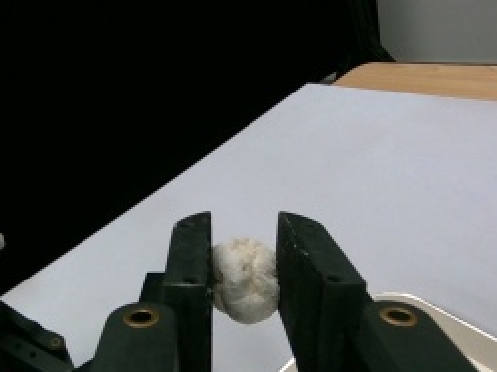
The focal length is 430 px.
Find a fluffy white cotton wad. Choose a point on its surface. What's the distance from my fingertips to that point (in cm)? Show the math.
Where the fingertips would meet: pixel (242, 245), depth ~ 11.2 cm
Fluffy white cotton wad: pixel (245, 299), depth ~ 9.3 cm
Ahead = object depth - fingertip depth = 9.3 - 11.2 = -1.9 cm
Right of the fingertips ~ -0.1 cm
Down from the fingertips ~ 1.0 cm
Total distance = sqrt(ahead**2 + right**2 + down**2) = sqrt((-1.9)**2 + (-0.1)**2 + 1.0**2) = 2.1 cm
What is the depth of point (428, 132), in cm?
39.3
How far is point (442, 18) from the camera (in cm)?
99.4
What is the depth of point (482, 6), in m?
0.906
